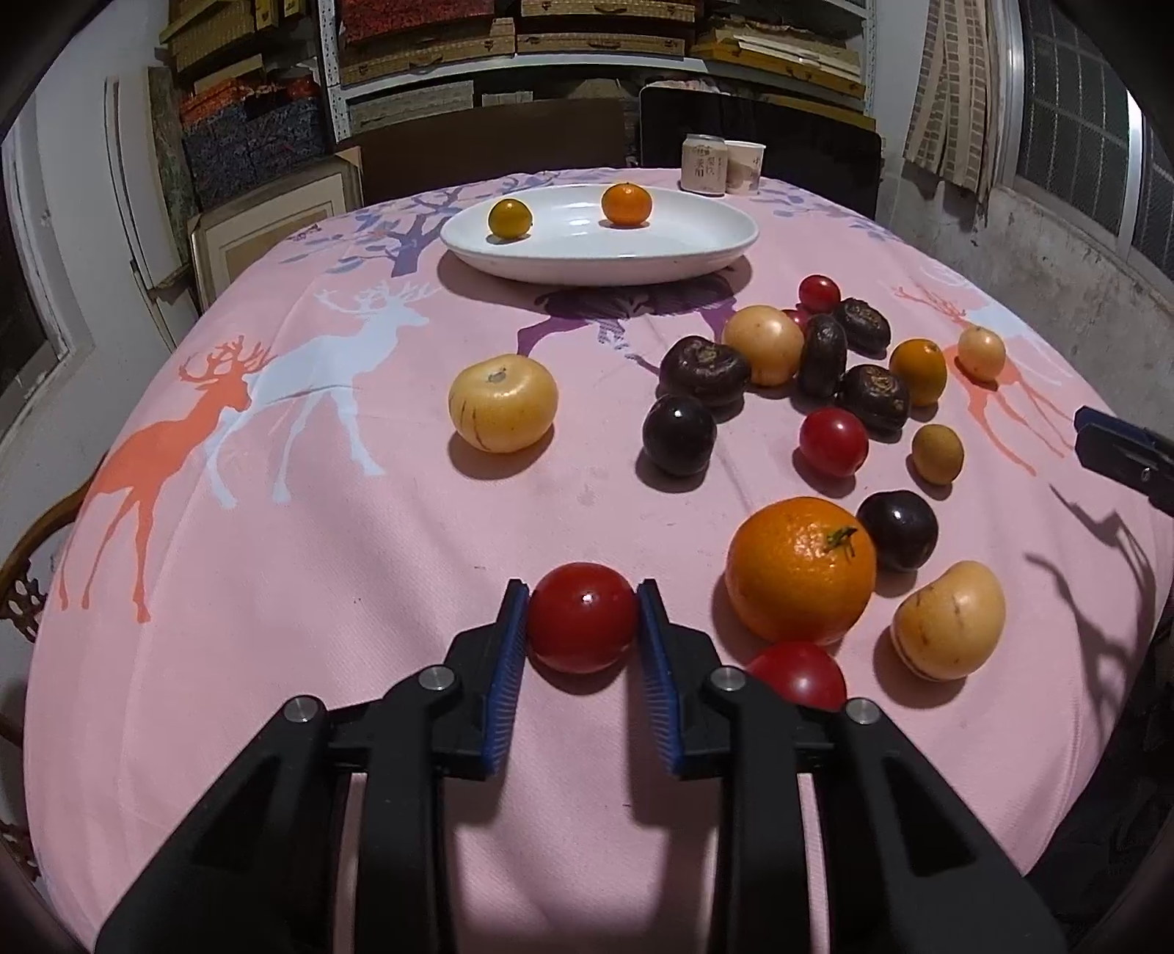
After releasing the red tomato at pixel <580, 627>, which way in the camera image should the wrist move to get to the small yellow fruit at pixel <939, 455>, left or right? right
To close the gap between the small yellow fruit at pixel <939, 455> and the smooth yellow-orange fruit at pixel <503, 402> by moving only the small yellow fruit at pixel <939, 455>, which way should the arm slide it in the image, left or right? left
